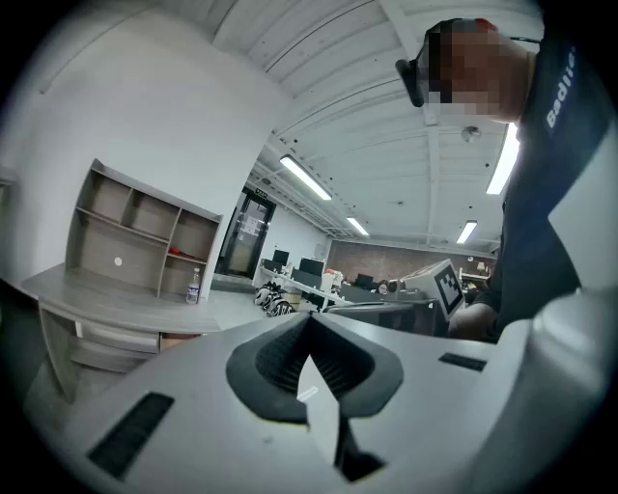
<question>Which is the more faraway one, the spot at (418, 232) or the spot at (227, 123)?</question>
<answer>The spot at (418, 232).</answer>
<question>What's the range from the camera to the bottle at (194, 287)?</question>
<answer>2.4 feet.</answer>
<question>I'd like the distance from the camera to the spot at (220, 241).</question>
<answer>3.1 feet.</answer>
<question>Determine whether the spot at (195, 209) is located at a distance greater than 1 foot from the camera.</question>
<answer>Yes.</answer>
<question>If you stretched a string from the spot at (371, 233) straight to the bottle at (194, 287), how long would it be?</question>
<answer>16.0 feet.</answer>
<question>Distance of the spot at (371, 233) from the lens?</question>
<answer>15.4 feet.</answer>
<question>Taking depth into account, what's the distance between the spot at (227, 123) and the spot at (220, 241)?</question>
<answer>3.0 feet.</answer>
